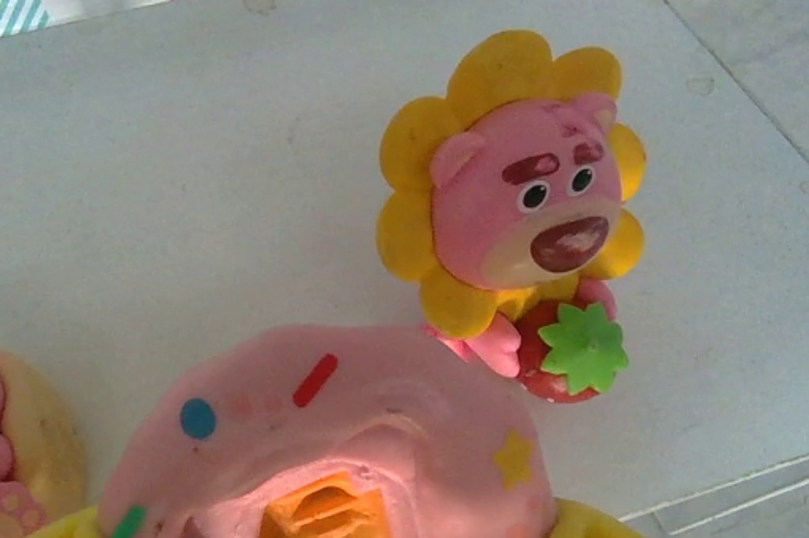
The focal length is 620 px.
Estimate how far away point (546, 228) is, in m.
0.106
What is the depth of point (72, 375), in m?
0.146
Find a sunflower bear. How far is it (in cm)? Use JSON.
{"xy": [513, 171], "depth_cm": 10.3}
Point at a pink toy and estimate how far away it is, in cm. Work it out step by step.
Location: (330, 500)
Endpoints: (98, 510), (554, 510)
Apparent span = 554 − 98 = 456 px
Real span ≈ 5.7 cm
Distance from the camera = focal length × real span ÷ apparent span = 620 × 5.7 ÷ 456 = 7.8 cm
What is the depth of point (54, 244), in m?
0.163
